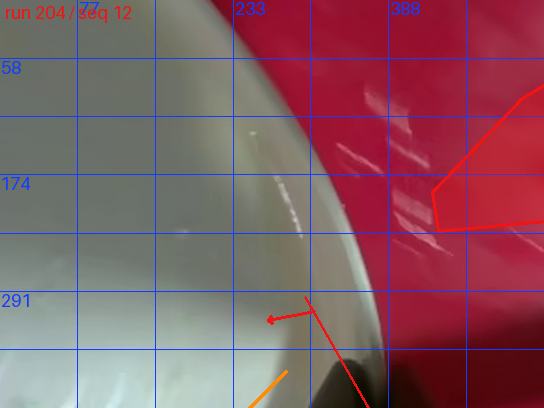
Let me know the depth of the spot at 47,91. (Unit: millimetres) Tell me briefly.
114 millimeters from the camera.
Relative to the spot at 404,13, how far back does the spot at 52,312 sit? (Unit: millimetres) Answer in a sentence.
I'd say 45 millimeters.
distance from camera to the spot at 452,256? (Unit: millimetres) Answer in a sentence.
The depth is 113 millimeters.
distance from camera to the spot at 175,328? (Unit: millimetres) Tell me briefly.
131 millimeters or so.
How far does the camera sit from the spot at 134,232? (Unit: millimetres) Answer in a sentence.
It's roughly 124 millimeters from the lens.
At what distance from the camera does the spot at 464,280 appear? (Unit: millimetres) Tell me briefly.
Around 115 millimeters.
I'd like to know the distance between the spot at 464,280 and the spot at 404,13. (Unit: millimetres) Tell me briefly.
Looks like 54 millimeters.
